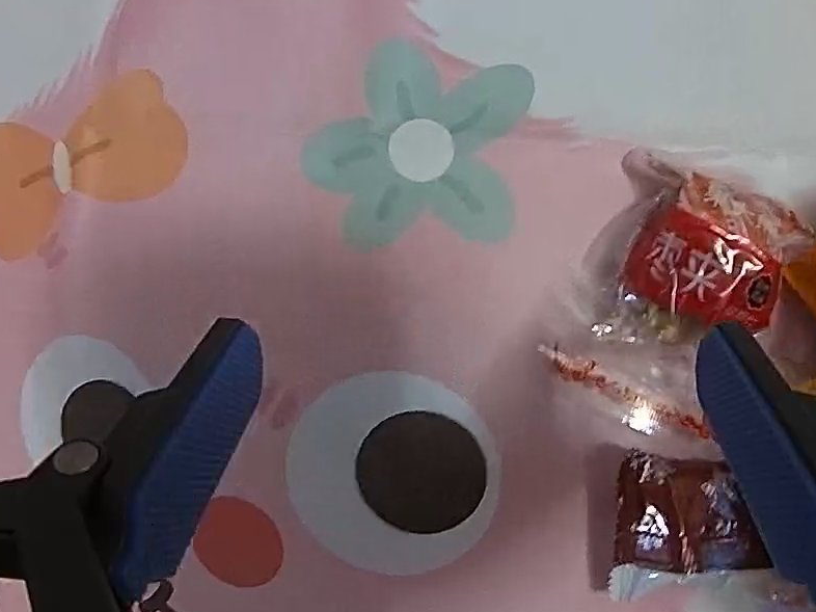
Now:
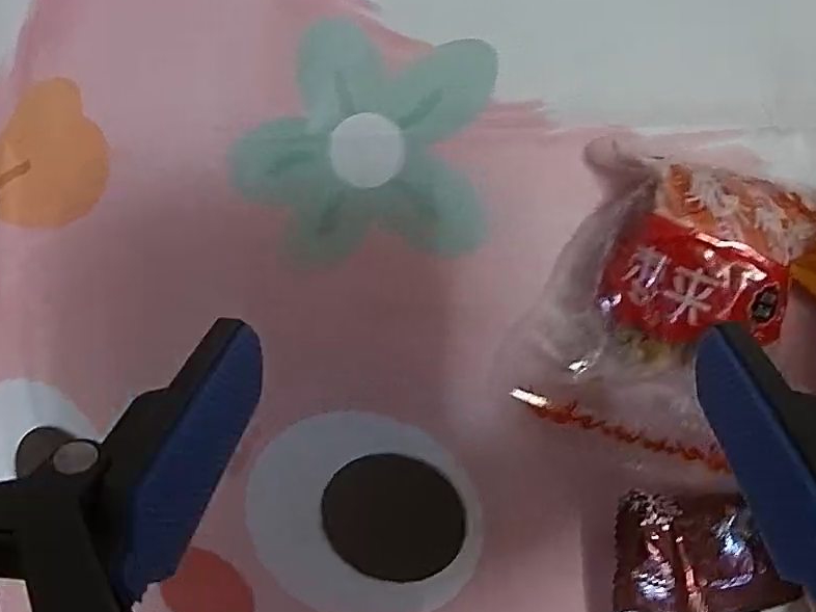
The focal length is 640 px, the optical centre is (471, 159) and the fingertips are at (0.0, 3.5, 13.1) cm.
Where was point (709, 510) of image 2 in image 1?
[700, 472]
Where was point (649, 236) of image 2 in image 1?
[672, 224]
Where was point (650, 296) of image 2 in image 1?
[668, 272]
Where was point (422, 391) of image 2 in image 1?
[456, 357]
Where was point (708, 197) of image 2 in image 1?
[721, 200]
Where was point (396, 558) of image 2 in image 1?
[420, 509]
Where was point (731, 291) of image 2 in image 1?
[733, 275]
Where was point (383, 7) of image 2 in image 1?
[441, 33]
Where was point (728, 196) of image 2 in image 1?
[737, 202]
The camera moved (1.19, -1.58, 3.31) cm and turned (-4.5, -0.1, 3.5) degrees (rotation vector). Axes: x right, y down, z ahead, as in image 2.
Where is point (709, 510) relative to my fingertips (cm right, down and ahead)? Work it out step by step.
Same point in image 1: (700, 472)
Lens distortion: too large to triangulate
Depth ≈ 14.0 cm
Right of the camera ≈ 6.2 cm
Down from the camera ≈ 9.1 cm
Offset = (right, down, depth) - fingertips = (6.2, 9.1, 14.0) - (0.0, 3.5, 13.1) = (6.2, 5.6, 0.9) cm
Would closing now pinch that exact spot? no
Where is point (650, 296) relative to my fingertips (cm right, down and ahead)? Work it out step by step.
Same point in image 1: (668, 272)
Lens distortion: small
Without the rotation = (668, 272) rotated by (4.5, 0.1, -3.5) degrees = (672, 209)
Shift in y = 209 - 296 = -87 px
Pixels from centre = 209 - 159 = 50 px
Depth = (focal length · move down - pixels from centre · move ahead) / shift = (640 · (-1.58) - 50 · 3.31) / (-87) = (-1011.2 - 165.5) / (-87) = -1176.7 / (-87) = 13.5 cm
Right of the camera ≈ 4.0 cm
Down from the camera ≈ 3.0 cm
Offset = (right, down, depth) - fingertips = (4.0, 3.0, 13.5) - (0.0, 3.5, 13.1) = (4.0, -0.5, 0.4) cm
Would closing now pinch that exact spot? maybe
